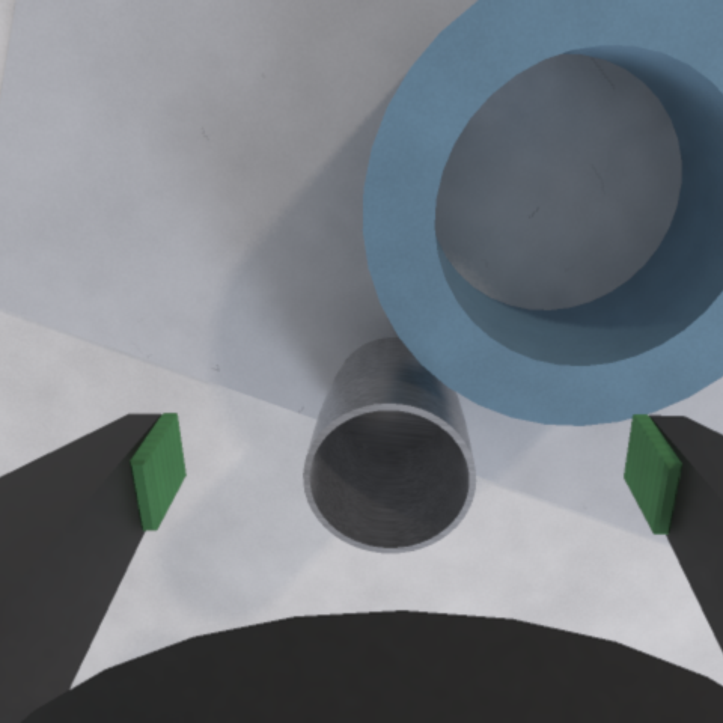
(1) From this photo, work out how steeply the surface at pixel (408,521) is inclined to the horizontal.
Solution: Around 89 degrees.
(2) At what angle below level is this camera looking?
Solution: Around 68 degrees.
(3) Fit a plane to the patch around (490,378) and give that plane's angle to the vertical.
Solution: Around 90 degrees.
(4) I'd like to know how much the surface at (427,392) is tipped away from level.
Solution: Around 89 degrees.
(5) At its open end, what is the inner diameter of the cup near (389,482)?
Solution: Around 4.2 cm.
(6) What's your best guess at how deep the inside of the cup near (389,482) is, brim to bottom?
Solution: Around 5.0 cm.
